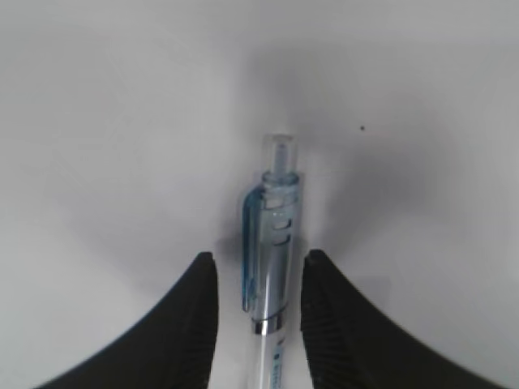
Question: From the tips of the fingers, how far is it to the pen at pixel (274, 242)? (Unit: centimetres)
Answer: 0.9 cm

